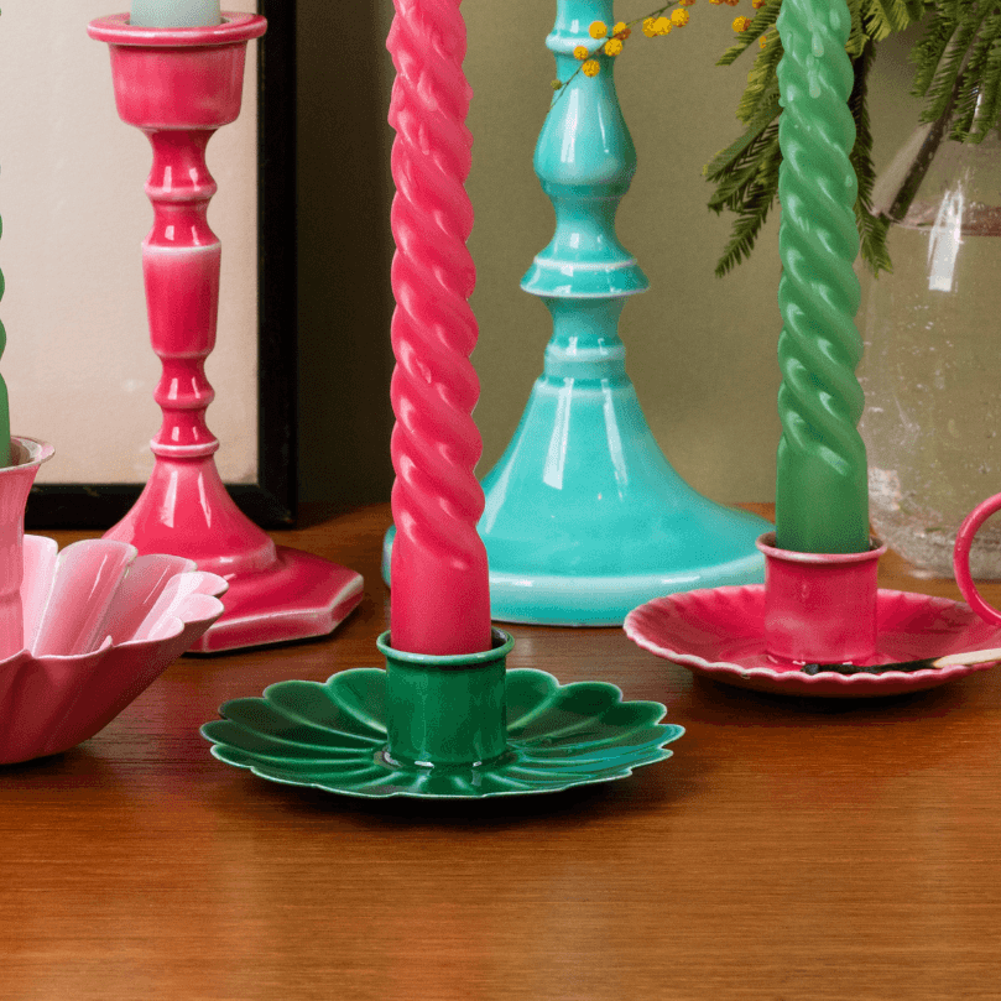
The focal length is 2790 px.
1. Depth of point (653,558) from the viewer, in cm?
Around 79.1 centimetres
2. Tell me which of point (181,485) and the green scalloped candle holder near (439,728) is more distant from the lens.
Point (181,485)
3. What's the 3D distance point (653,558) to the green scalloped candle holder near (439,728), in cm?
Around 16.8 centimetres
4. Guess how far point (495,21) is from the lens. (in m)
Around 0.920 metres
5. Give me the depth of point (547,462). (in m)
Around 0.807 metres
